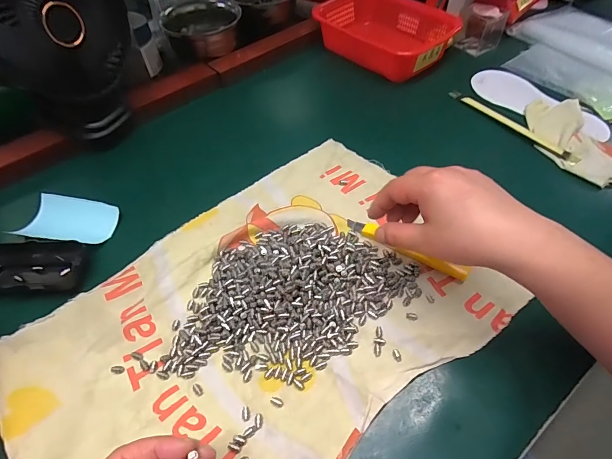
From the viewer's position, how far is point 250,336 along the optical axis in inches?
12.37

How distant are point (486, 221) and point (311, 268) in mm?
161

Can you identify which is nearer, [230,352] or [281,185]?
[230,352]

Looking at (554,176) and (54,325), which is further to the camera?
(554,176)

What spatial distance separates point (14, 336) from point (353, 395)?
0.995 ft

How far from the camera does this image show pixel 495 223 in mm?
235

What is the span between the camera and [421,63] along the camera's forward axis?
1.900ft

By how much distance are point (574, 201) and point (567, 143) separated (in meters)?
0.077

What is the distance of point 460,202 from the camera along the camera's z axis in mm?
248

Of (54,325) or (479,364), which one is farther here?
(54,325)

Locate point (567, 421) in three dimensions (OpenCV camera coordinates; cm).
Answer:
(48.5, 35.5, 61.4)

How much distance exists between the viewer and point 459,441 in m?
0.252

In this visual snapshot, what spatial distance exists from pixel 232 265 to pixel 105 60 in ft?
1.116

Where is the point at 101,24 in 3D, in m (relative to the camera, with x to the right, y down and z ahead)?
(-0.253, -0.251, 0.476)

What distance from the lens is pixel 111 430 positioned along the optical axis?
10.73 inches

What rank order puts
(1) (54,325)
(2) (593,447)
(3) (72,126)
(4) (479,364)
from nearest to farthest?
1. (4) (479,364)
2. (1) (54,325)
3. (3) (72,126)
4. (2) (593,447)

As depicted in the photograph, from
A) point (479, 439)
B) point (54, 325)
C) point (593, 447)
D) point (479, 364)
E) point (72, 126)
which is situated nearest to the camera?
point (479, 439)

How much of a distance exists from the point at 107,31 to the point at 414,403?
555mm

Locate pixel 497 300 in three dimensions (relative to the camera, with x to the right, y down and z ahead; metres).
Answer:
(0.183, 0.068, 0.328)

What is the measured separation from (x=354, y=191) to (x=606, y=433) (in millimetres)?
603

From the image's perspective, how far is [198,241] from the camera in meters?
0.396

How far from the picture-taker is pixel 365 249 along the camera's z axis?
14.55 inches
